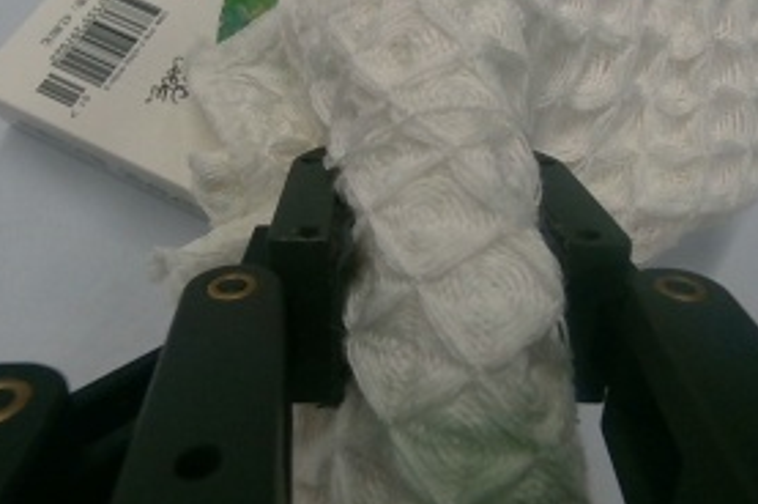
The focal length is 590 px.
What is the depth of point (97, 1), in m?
0.14
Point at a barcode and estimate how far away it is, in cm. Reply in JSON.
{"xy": [97, 47], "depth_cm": 13.2}
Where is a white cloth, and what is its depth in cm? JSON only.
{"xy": [463, 45], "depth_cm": 8.4}
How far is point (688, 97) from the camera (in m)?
0.11
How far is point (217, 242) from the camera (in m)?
0.10
